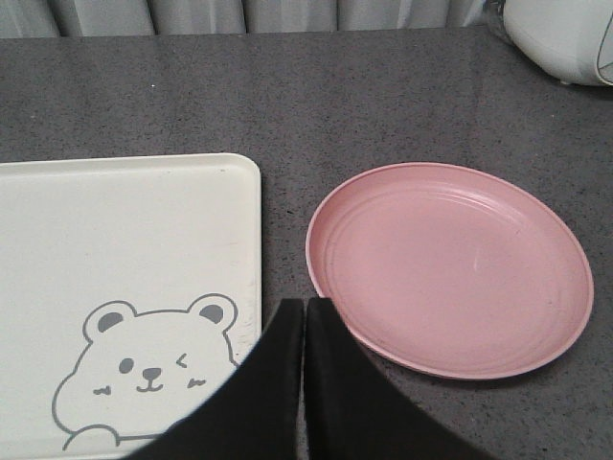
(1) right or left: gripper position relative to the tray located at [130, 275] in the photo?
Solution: right
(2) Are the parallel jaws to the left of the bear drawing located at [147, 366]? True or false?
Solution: false
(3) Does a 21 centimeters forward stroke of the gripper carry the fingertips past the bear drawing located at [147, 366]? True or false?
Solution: true
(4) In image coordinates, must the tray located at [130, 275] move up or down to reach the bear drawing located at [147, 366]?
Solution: down
